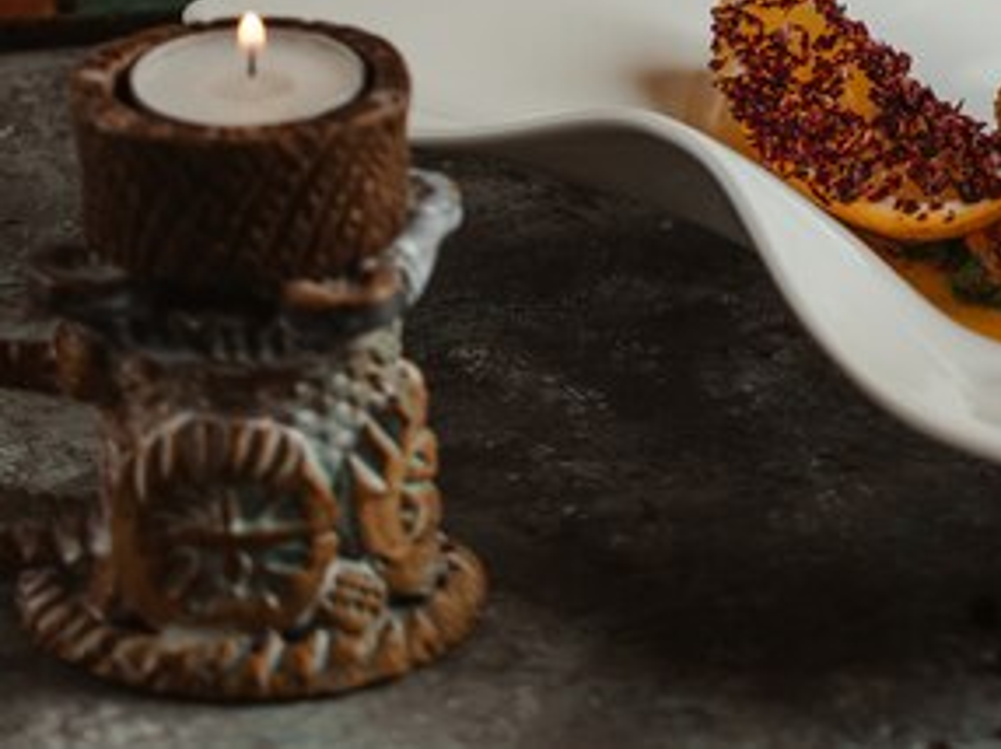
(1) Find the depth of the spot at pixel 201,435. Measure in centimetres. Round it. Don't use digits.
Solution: Ninety-nine centimetres.
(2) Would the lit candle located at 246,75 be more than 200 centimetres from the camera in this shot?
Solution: No.
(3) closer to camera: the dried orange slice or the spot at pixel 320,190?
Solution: The spot at pixel 320,190.
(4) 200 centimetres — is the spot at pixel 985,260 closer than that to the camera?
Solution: Yes.
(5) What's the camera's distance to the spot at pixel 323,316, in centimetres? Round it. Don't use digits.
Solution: Ninety-eight centimetres.
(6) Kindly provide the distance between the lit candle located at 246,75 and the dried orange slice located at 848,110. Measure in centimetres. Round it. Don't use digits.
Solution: Seventeen centimetres.
